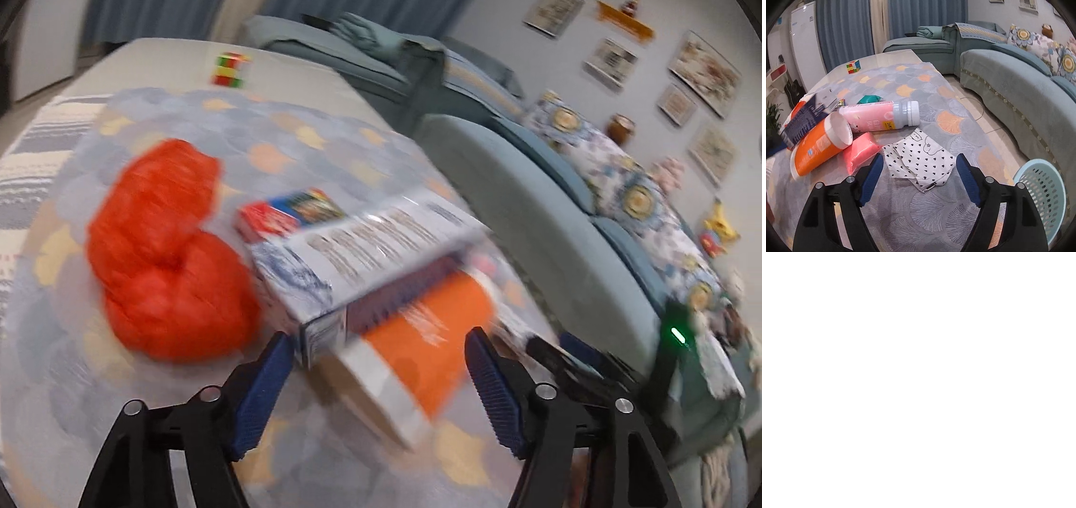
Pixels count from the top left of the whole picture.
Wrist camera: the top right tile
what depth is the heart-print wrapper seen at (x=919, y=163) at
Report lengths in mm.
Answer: ~147mm
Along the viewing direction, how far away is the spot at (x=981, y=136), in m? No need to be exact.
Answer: ~0.18m
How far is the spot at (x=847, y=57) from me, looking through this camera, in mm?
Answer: ~1570mm
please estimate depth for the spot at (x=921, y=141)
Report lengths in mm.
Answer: ~172mm
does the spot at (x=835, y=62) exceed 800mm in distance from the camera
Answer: yes
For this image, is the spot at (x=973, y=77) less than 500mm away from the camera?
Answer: no
